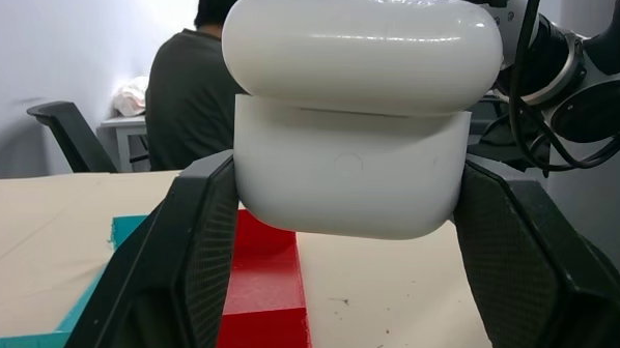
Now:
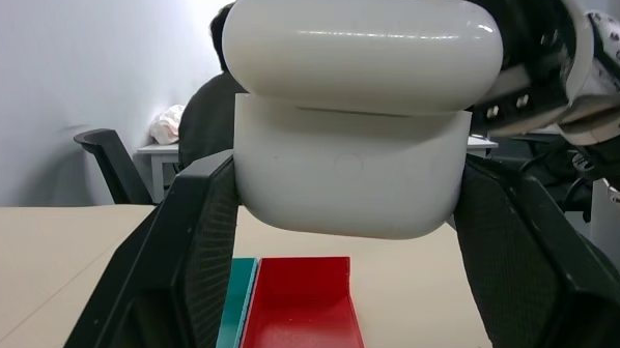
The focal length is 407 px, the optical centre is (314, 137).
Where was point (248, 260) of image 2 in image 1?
hidden
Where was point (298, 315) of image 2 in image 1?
[242, 262]
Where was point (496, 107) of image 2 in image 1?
hidden
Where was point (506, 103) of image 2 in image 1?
hidden
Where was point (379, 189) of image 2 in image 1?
moved
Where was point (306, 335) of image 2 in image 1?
[248, 279]
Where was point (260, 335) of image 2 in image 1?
hidden
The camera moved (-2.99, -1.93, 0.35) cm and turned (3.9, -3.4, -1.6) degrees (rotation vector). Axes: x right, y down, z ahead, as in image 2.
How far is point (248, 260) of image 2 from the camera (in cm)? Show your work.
Same point in image 1: hidden, so can't triangulate
Depth ≈ 33.8 cm
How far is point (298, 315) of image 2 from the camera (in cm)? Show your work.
Same point in image 1: (242, 262)
Lens distortion: small
Corrected for the turn = (242, 262) rotated by (-3.9, 3.4, 1.6) degrees = (261, 290)
Parallax in x = 261 − 298 = -37 px
Pixels from centre = 261 − 314 = -53 px
Depth = (focal length × move right − pixels from centre × move ahead) ÷ parallax = (407 × (-2.99) − (-53) × 0.35) ÷ (-37) = (-1216.93 − (-18.55)) ÷ (-37) = -1198.38 ÷ (-37) = 32.4 cm
